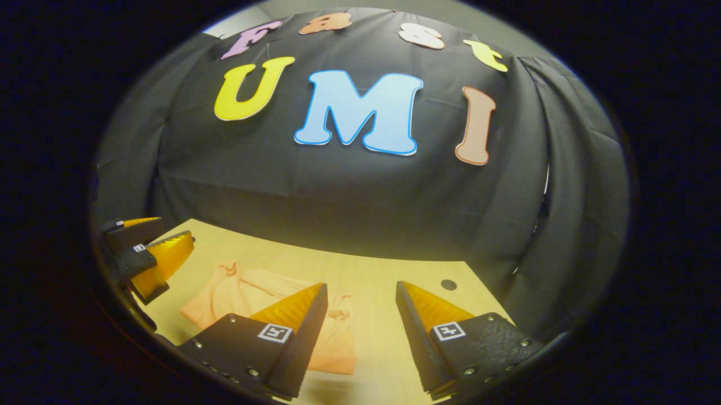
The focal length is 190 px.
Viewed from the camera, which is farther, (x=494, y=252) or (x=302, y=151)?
(x=494, y=252)

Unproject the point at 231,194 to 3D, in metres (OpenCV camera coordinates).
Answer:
(-0.431, -0.046, 0.487)

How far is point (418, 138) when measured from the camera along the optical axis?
45.3 cm

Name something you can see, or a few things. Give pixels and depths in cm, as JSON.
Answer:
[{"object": "shirt", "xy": [247, 292], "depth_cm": 29.3}]

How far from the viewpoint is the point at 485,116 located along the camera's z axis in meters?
0.414

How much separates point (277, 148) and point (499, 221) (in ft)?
2.617

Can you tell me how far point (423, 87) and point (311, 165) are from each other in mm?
439

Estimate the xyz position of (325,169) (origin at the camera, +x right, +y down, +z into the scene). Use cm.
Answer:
(-9.7, -11.7, 47.8)

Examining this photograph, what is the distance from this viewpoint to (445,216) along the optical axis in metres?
0.523

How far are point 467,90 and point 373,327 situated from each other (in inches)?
31.04

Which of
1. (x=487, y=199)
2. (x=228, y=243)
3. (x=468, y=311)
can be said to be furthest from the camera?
(x=487, y=199)

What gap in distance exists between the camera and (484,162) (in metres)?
0.464

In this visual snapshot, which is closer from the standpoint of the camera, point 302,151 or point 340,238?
point 302,151

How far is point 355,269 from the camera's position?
0.472 meters

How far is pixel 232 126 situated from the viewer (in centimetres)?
43.0

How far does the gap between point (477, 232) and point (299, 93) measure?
2.583ft

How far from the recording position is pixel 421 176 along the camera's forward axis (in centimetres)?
48.5

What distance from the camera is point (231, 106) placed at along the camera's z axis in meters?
0.400
